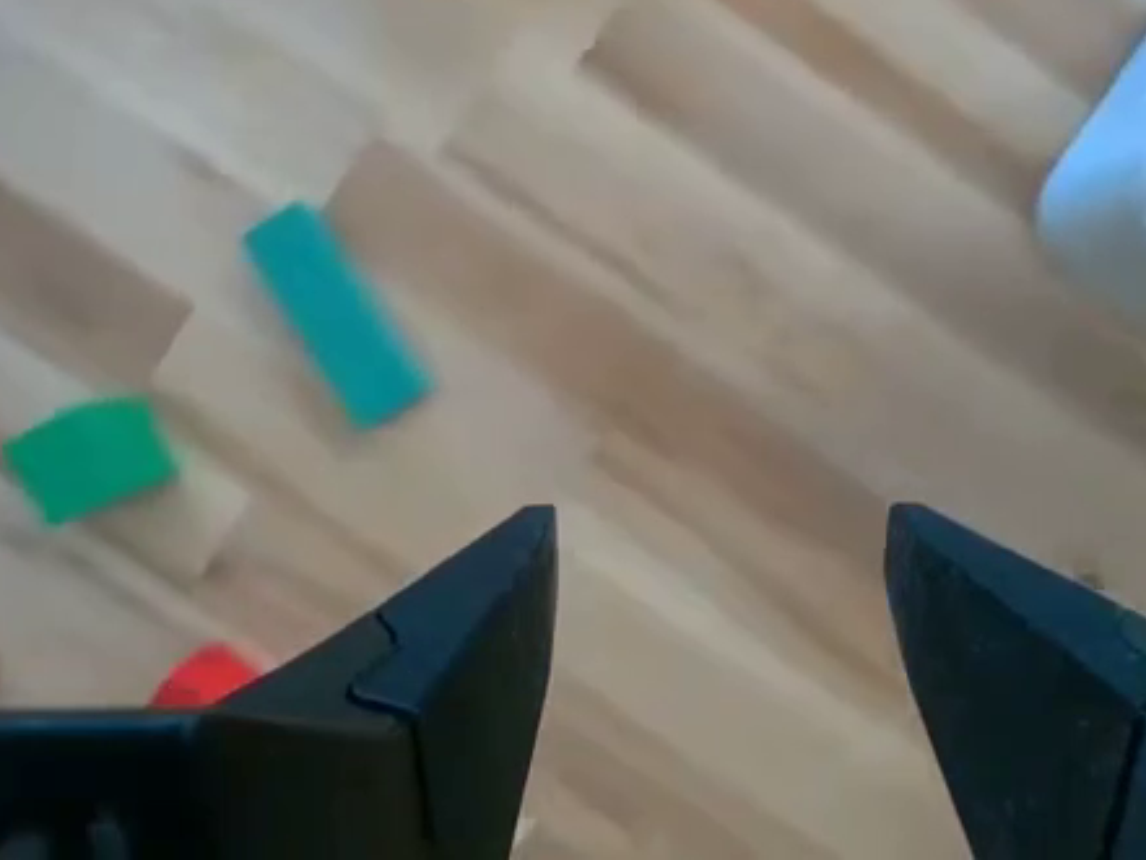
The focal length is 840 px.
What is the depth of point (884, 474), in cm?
29.1
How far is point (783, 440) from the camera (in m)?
0.289
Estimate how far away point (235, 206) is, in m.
0.280
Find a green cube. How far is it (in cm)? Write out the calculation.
Location: (92, 453)
Opposite edges: (69, 408), (108, 505)
Size in pixels = sqrt((108 - 69)^2 + (505 - 408)^2) = 105 px
Physical size: about 3.2 cm
Distance from the camera = focal length * physical size / size in pixels = 840 * 3.2 / 105 = 25.6 cm
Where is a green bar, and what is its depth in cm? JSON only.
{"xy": [339, 315], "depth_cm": 27.1}
